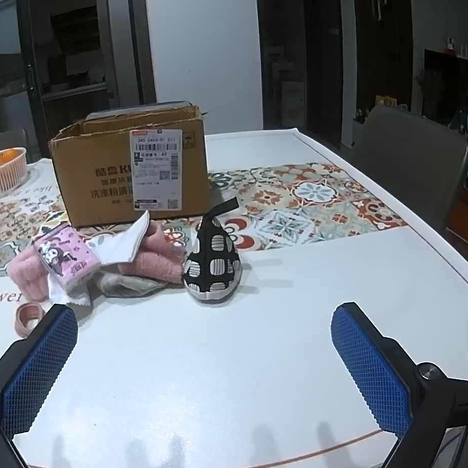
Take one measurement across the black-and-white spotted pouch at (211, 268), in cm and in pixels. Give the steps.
Actual size ≈ 9.6 cm
Edge pixels: (208, 211), (213, 304)
Apparent size = √((213 - 208)² + (304 - 211)²) = 93 px
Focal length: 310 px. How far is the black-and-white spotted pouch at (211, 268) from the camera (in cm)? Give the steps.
Depth = focal length · actual size / apparent size = 310 · 9.6 / 93 = 32.0 cm
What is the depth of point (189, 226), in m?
0.458
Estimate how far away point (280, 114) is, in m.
3.553
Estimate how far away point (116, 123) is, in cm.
53.4
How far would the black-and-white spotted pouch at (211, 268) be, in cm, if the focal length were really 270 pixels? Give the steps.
Depth = focal length · actual size / apparent size = 270 · 9.6 / 93 = 27.9 cm
